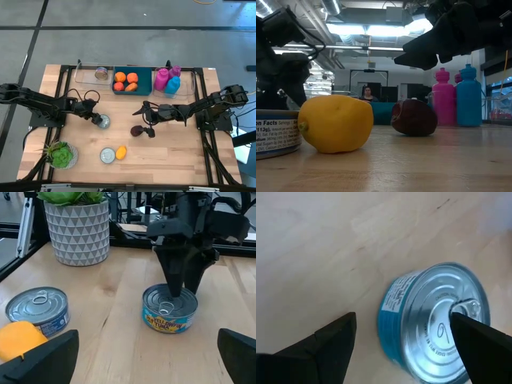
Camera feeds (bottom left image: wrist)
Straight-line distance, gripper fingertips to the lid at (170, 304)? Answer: Approximately 19.6 cm.
